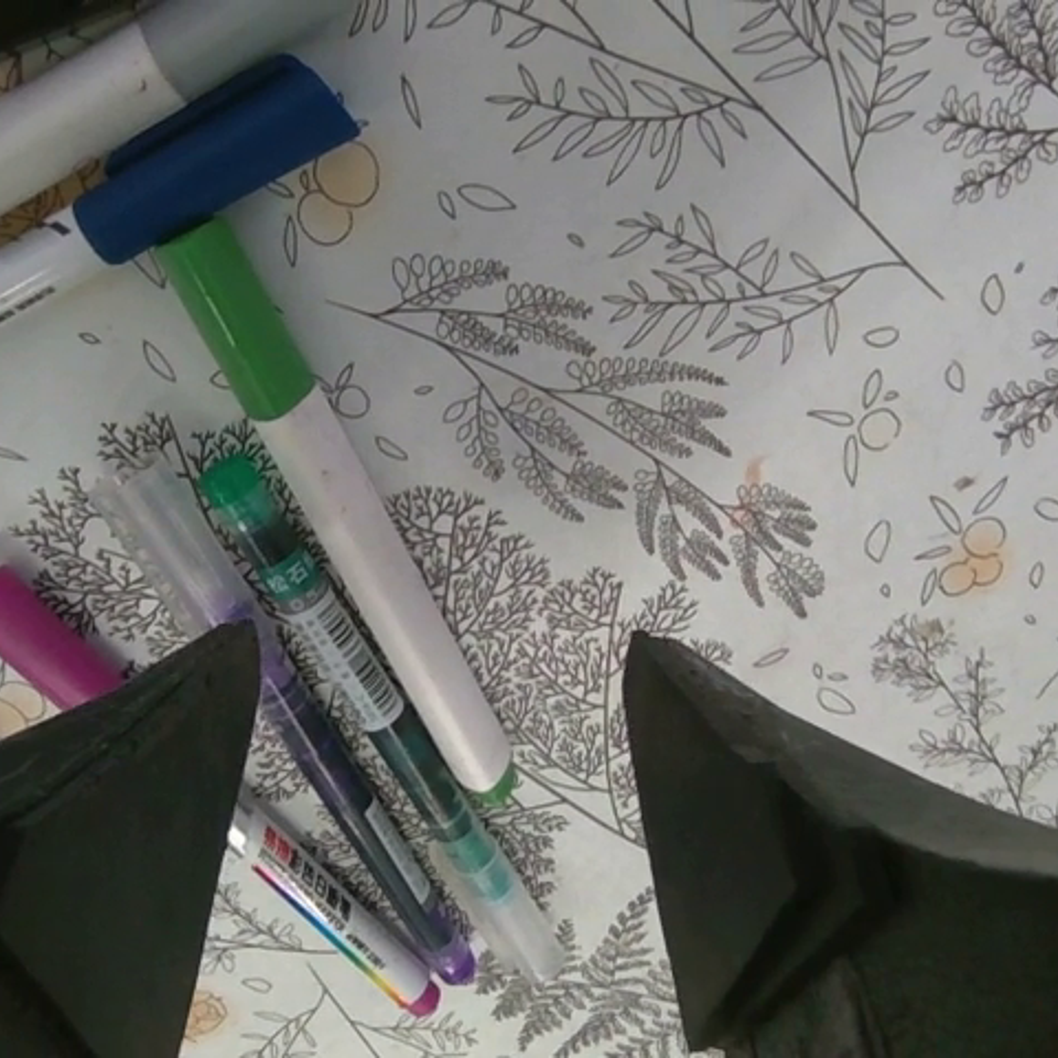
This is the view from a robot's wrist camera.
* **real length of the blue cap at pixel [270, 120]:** 0.040 m
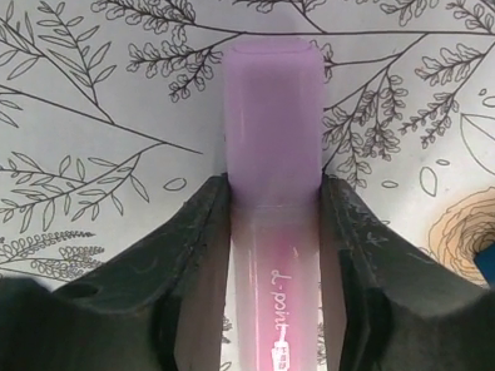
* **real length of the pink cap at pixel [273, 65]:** 0.043 m
